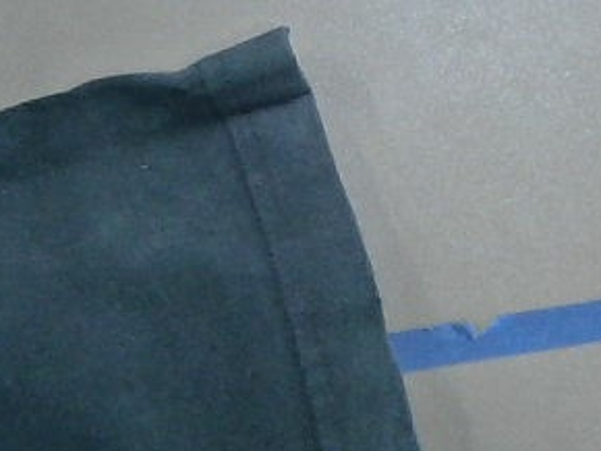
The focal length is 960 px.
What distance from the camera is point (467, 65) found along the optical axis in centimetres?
24.9

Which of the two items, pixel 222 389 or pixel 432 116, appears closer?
pixel 222 389

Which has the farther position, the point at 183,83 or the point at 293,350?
the point at 183,83

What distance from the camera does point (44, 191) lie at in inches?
9.22

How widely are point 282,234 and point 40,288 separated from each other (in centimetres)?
5.8

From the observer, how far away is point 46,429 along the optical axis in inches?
8.57

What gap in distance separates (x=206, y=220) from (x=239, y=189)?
1.1 centimetres

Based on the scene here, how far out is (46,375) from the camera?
0.220m

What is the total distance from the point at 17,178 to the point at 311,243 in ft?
0.242

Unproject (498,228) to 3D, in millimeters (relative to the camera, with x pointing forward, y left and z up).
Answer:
(236, -49, -1)

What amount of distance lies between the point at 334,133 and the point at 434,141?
2.5cm

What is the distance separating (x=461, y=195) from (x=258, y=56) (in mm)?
63

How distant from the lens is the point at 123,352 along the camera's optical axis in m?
0.222

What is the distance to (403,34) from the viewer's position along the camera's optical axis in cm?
25.2

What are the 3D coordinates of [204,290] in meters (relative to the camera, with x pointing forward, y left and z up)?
(0.226, 0.023, -0.015)

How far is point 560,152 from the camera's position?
0.242m

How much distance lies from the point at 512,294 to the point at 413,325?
25mm

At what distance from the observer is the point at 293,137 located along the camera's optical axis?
0.237m

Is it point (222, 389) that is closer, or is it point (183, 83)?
point (222, 389)

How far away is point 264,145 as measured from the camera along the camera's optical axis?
0.236m

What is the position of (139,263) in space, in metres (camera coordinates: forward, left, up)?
(0.228, 0.038, -0.009)
